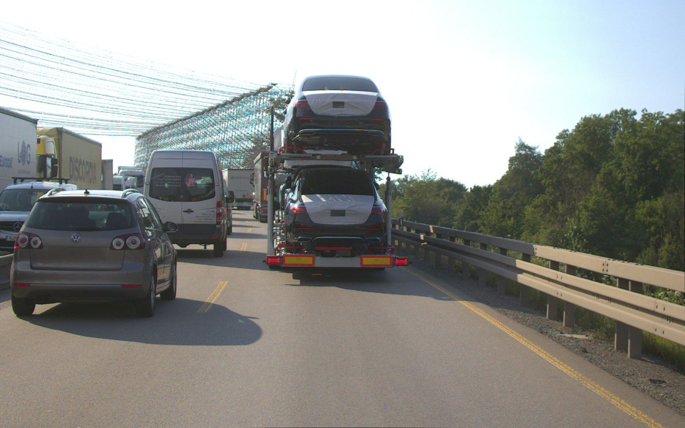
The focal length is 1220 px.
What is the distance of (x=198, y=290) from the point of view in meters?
19.6

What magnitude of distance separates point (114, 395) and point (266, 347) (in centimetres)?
330

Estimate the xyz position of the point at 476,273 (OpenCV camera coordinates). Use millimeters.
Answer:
(2704, 1252, 24185)

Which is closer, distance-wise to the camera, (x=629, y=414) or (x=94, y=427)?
(x=94, y=427)

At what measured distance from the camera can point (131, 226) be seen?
14.7 meters

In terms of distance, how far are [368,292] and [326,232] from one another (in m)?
2.01

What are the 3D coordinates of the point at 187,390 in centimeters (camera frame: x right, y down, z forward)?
(-120, 141, 959)

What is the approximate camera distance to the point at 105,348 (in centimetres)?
1204

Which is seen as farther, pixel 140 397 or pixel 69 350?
pixel 69 350

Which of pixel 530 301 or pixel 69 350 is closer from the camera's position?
pixel 69 350

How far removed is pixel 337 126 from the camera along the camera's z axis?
826 inches

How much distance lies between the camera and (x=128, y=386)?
983 centimetres

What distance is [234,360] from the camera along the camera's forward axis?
11.3 meters

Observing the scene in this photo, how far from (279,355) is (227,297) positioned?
6.43 meters

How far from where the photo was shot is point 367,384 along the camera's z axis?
1009cm

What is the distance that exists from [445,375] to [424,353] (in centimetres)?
149

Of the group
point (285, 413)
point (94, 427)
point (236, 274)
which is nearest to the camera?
point (94, 427)

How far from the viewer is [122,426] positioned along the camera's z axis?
318 inches

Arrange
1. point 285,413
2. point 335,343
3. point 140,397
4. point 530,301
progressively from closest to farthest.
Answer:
point 285,413, point 140,397, point 335,343, point 530,301

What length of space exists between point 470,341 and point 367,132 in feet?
28.0

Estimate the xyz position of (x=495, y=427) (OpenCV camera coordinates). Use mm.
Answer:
(1036, 1448, 8173)

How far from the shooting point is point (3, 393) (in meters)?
9.31

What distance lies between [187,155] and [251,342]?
16.9m
